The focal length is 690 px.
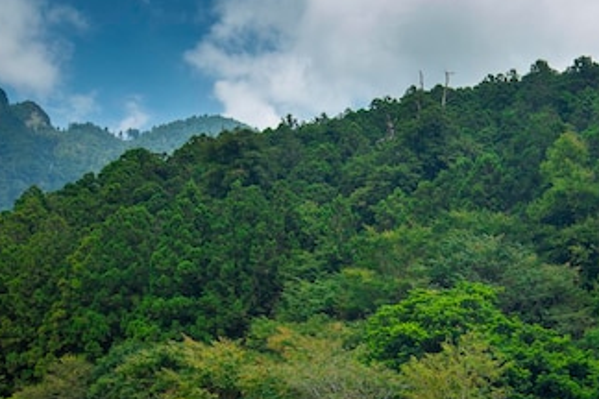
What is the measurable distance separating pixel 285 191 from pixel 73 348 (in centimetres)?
1521

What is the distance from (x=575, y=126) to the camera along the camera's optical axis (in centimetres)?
4799

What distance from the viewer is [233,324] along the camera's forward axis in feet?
117

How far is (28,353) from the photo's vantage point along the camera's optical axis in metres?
38.6

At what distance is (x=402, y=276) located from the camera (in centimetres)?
3376

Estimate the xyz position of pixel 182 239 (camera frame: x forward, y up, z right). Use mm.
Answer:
(39640, -2278, -6380)

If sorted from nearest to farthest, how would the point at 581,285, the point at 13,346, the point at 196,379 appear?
the point at 196,379 → the point at 581,285 → the point at 13,346

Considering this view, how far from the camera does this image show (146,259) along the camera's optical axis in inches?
1569

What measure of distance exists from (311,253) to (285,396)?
16.5m

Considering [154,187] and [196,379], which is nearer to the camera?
[196,379]

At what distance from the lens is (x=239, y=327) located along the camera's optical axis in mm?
35753

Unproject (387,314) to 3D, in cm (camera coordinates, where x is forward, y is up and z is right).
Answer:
(2499, -425, 323)

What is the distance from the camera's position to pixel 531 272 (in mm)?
30303

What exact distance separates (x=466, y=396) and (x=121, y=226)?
2805 centimetres

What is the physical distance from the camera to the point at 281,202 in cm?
4316

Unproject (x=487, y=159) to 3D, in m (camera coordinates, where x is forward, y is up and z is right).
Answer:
(45.98, 2.73, 12.73)

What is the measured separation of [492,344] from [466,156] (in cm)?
2830

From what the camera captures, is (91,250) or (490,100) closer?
(91,250)

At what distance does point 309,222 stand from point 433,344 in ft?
64.2

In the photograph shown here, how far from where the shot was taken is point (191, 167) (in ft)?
168

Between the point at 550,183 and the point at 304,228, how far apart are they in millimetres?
15313

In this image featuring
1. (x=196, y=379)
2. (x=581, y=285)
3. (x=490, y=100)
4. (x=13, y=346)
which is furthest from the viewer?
(x=490, y=100)

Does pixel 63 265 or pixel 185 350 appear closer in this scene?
pixel 185 350
